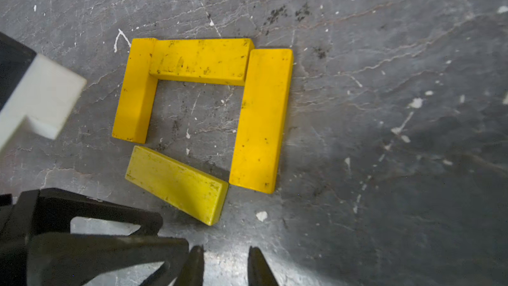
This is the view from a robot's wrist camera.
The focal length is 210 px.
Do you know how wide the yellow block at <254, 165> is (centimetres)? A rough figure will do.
3
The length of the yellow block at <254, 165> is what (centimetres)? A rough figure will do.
9
